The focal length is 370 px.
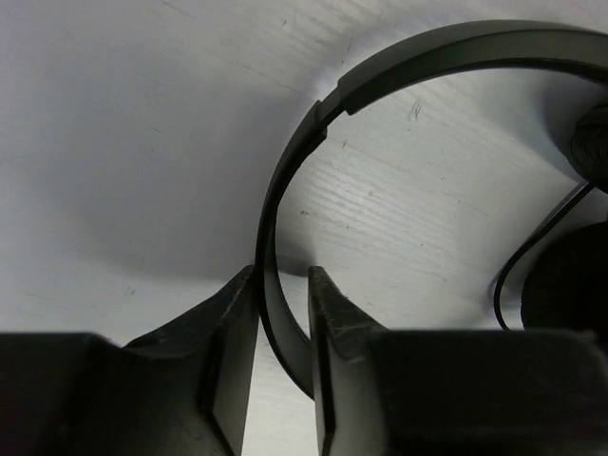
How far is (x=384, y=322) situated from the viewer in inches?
6.98

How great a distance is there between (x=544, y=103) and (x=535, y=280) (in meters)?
0.077

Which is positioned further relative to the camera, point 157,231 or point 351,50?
point 157,231

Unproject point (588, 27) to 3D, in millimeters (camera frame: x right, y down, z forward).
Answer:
(94, -66, 119)

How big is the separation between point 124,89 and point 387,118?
84mm

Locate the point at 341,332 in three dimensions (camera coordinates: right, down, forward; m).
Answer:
(0.009, 0.022, 0.079)

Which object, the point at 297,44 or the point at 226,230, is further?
the point at 226,230

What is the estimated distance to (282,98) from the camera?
11.8cm

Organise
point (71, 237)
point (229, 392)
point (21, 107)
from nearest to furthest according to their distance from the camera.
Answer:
point (229, 392), point (21, 107), point (71, 237)

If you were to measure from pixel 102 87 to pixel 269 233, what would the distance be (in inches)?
2.68

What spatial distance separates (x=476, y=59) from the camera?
95mm

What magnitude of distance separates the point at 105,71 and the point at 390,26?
0.086 meters

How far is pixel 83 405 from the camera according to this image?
35mm

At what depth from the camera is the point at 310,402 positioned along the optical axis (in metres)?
0.201

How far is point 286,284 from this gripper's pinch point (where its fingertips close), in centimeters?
1.0

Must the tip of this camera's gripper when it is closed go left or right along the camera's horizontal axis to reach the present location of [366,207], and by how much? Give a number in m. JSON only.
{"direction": "right", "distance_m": 0.032}

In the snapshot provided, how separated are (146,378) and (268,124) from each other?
0.092 m

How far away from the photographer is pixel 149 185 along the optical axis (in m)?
0.127

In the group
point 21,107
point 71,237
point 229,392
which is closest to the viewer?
point 229,392

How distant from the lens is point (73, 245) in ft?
0.442

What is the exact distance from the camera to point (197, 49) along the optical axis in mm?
108

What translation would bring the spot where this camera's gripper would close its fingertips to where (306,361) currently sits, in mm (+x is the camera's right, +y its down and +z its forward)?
(10, 41, 17)

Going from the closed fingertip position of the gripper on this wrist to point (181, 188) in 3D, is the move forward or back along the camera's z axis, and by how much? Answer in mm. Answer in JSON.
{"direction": "back", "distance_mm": 20}

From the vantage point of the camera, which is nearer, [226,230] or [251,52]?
[251,52]

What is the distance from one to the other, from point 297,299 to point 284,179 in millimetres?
63

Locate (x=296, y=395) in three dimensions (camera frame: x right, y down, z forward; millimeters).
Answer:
(0, 87, 197)

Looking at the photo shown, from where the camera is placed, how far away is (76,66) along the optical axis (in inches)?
4.16
